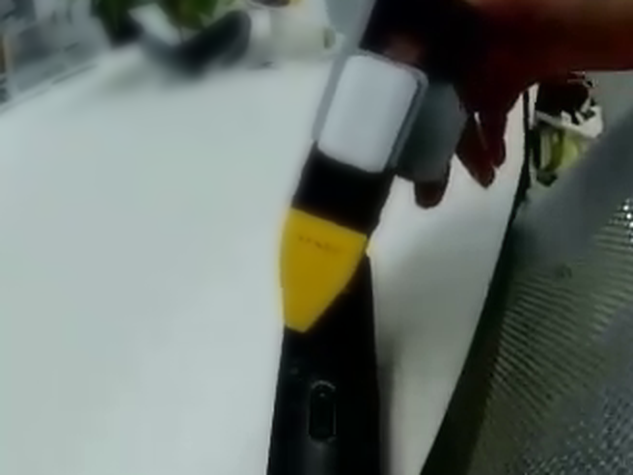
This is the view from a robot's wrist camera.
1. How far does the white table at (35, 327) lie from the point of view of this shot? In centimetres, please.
19.1
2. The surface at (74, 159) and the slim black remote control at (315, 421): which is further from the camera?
surface at (74, 159)
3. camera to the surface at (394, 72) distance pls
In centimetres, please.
9.5
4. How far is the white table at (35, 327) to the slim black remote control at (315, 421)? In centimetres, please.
18.0
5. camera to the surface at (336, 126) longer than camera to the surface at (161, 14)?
Nope.
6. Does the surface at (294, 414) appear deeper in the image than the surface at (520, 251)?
Nope.
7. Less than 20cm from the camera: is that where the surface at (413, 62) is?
Yep.
